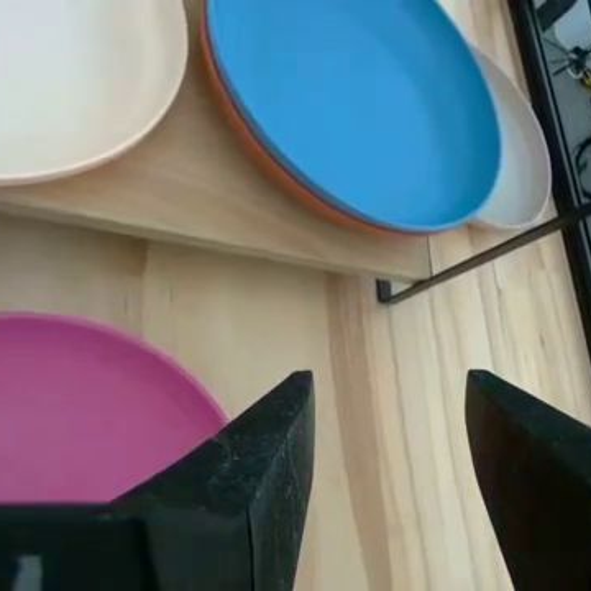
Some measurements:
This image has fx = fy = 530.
How far forward of the tool tip is the blue plate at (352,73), along the tool axis? Tell me briefly.
Answer:
Around 10.8 in to go.
Is my end effector aligned on the blue plate inside 2 in? Answer yes or no.
Answer:
No
